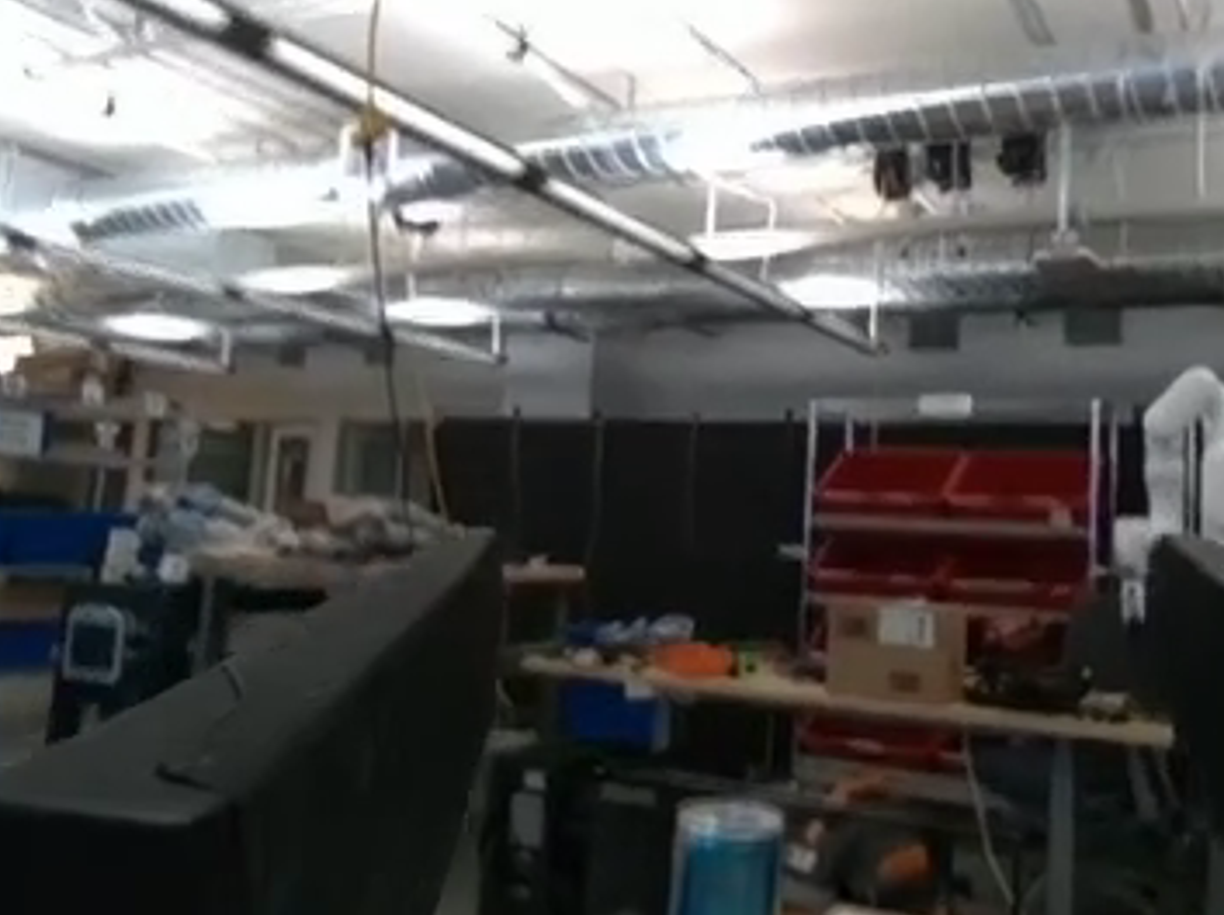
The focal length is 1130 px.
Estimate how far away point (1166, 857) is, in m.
3.208
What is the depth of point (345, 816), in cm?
6.9
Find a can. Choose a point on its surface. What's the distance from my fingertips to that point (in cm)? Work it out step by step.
Where the fingertips would meet: pixel (856, 595), depth ≈ 11.0 cm
Can: pixel (740, 823), depth ≈ 53.5 cm
Ahead = object depth - fingertip depth = 53.5 - 11.0 = 42.5 cm
Right of the fingertips ≈ -1.6 cm
Down from the fingertips ≈ 18.3 cm
Total distance = √(ahead² + right² + down²) = √(42.5² + (-1.6)² + 18.3²) = 46.3 cm
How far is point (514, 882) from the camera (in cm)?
316.3
